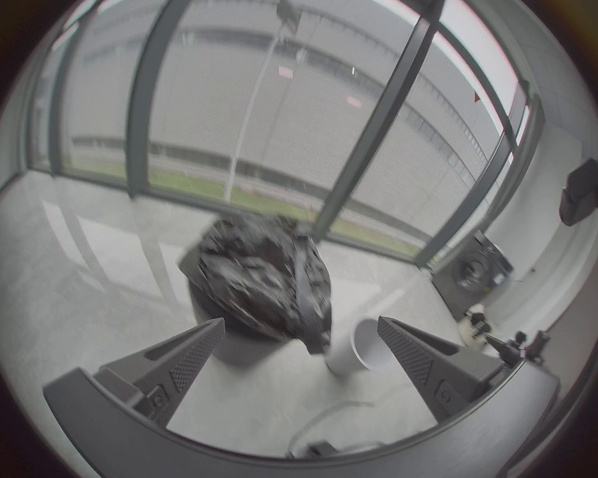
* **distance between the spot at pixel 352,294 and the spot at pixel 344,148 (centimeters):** 93
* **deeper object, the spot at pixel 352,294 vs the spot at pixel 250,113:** spot at pixel 352,294
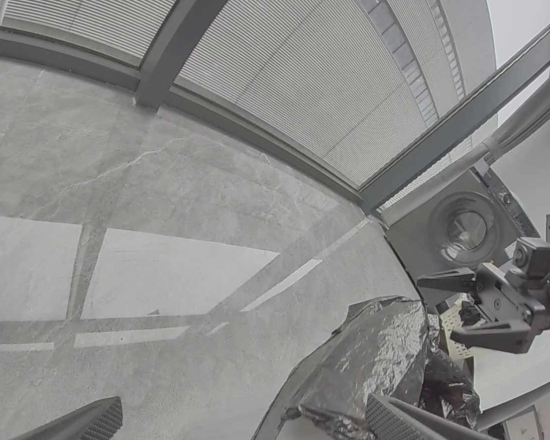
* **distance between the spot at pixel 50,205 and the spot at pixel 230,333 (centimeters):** 31
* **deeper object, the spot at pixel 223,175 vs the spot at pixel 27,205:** spot at pixel 223,175
